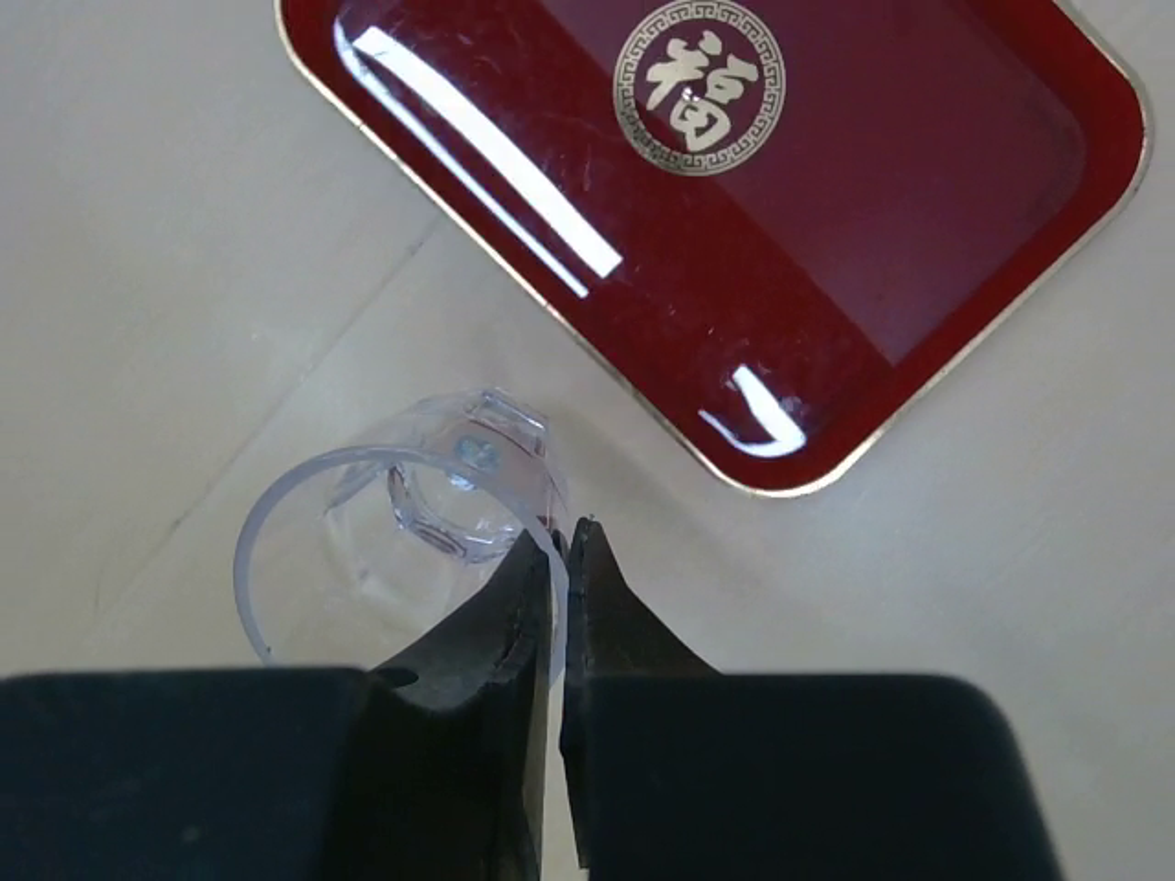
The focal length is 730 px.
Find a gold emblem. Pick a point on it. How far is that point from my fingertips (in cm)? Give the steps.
Where the fingertips would meet: pixel (565, 539), depth ≈ 14.9 cm
Gold emblem: pixel (700, 83), depth ≈ 23.1 cm
Forward = object depth − fingertip depth = 23.1 − 14.9 = 8.2 cm
Right of the fingertips ≈ 4.0 cm
Down from the fingertips ≈ -13.5 cm
Straight-line distance = √(forward² + right² + down²) = √(8.2² + 4.0² + (-13.5)²) = 16.3 cm
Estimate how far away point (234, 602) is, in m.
0.279
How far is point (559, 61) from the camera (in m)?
0.234
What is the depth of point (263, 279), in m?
0.258
